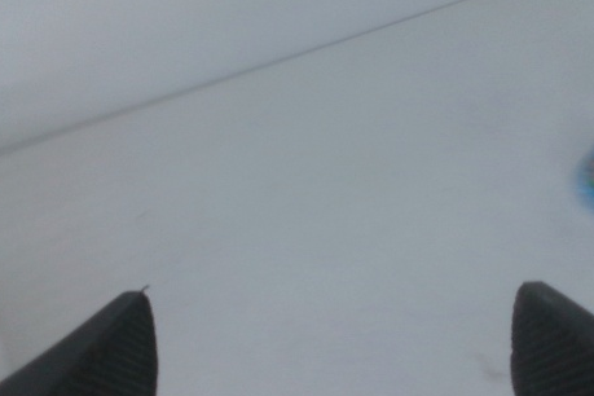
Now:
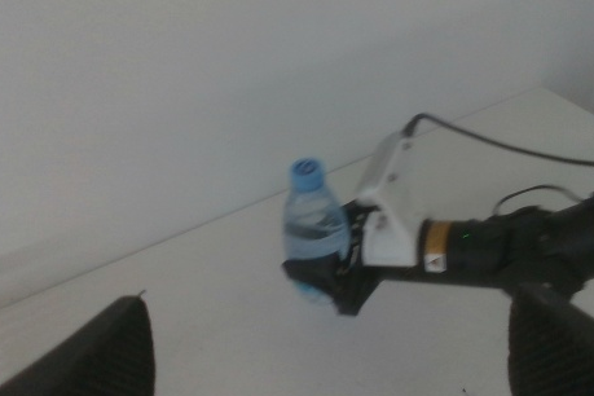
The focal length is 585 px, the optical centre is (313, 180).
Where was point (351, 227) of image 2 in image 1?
moved
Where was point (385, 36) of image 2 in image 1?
out of view
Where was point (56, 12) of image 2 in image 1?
out of view
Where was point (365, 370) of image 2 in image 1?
[425, 311]
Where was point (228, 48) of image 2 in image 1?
out of view
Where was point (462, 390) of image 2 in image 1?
hidden
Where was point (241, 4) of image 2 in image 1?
out of view
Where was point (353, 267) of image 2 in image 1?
moved
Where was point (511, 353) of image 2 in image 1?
on the gripper
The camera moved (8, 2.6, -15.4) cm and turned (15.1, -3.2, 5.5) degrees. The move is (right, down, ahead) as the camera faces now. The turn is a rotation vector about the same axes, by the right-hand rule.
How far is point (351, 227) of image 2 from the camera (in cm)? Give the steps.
Same point in image 1: it moved, so can't triangulate
Depth ≈ 51.9 cm
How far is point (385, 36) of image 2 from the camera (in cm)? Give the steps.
Same point in image 1: out of view, so can't triangulate
Depth ≈ 74.9 cm
